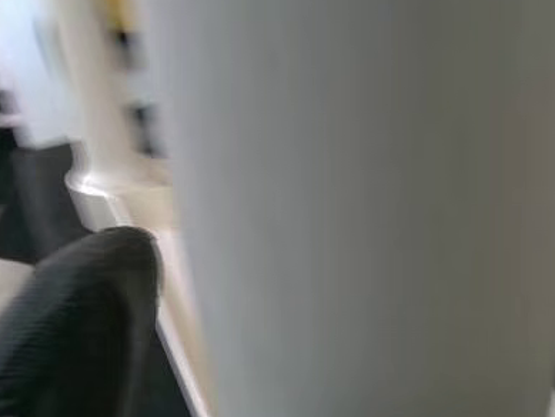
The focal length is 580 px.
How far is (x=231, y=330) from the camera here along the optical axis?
0.232 ft

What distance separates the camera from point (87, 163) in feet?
1.21

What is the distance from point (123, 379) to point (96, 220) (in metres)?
0.31

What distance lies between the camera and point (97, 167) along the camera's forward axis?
367 mm

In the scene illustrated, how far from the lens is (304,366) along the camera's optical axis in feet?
0.21

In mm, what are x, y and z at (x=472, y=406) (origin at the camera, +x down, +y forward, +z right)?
(22, 65, 22)

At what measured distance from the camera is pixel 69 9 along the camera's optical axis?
1.053ft

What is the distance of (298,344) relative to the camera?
0.06 meters

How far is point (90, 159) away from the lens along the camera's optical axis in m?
0.37

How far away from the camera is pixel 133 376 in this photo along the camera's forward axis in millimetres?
82

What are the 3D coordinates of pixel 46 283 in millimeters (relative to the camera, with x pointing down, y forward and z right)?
(9, 72, -28)

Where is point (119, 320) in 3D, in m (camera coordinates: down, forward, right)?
(0.015, 0.079, -0.021)

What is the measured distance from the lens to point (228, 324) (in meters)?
0.07
